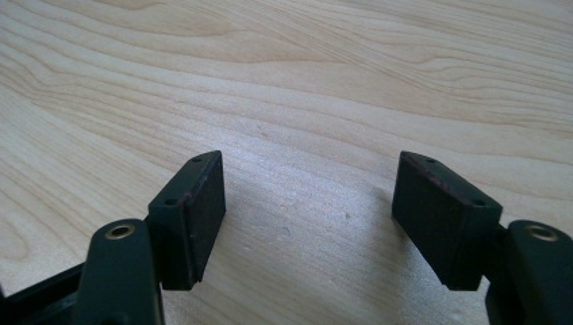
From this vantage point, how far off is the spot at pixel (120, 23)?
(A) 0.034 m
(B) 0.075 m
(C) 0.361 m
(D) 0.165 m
D
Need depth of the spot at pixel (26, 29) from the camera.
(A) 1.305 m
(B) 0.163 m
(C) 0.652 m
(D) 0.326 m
B
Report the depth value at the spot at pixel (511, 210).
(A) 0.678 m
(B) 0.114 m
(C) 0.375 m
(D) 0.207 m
B
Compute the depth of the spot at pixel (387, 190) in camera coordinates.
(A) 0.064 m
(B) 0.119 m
B
